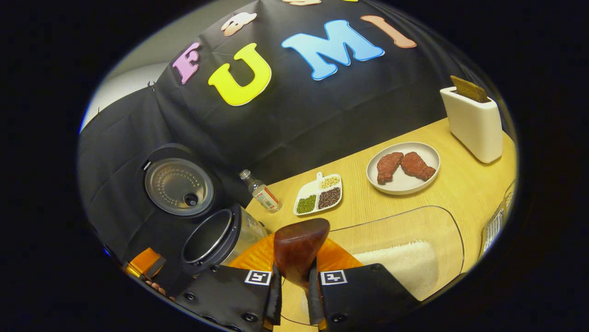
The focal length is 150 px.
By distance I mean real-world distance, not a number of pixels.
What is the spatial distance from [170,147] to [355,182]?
483 mm

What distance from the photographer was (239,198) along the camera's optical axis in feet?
2.698

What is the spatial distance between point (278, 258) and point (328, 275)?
0.034m

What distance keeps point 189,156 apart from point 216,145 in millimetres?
481

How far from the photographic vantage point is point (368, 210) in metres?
0.294

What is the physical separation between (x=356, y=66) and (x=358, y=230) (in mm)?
595

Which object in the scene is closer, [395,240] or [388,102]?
[395,240]

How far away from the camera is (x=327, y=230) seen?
7.8 cm

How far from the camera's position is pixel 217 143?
2.195 ft

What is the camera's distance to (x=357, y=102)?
1.525 ft

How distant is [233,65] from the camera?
0.449m

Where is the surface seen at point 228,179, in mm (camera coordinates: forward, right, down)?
(776, -386, 63)

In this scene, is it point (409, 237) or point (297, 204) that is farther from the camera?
point (297, 204)

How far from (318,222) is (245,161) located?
0.677 metres

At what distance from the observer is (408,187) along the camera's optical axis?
0.266m

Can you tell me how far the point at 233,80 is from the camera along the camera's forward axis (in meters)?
0.485

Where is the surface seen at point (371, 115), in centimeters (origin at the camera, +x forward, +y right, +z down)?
(47.8, 28.4, -23.0)

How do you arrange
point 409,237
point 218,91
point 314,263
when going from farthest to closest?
point 218,91, point 409,237, point 314,263

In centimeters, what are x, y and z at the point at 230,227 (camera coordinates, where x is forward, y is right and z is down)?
(24.0, -12.4, 12.3)

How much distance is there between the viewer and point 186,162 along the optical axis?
0.835 ft

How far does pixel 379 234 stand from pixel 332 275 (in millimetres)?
218

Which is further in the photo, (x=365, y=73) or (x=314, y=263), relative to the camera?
(x=365, y=73)

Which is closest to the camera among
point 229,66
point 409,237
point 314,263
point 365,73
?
point 314,263
